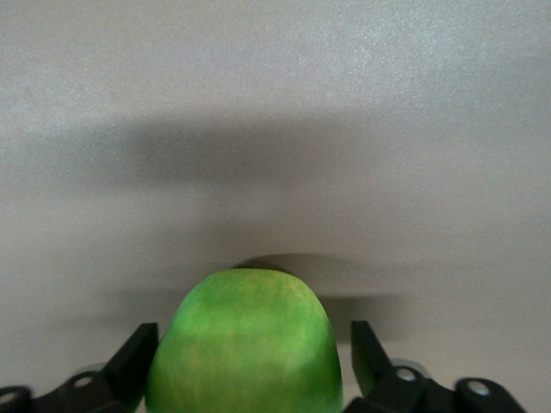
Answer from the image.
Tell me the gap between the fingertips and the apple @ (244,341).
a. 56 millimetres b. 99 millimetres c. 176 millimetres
a. 56 millimetres
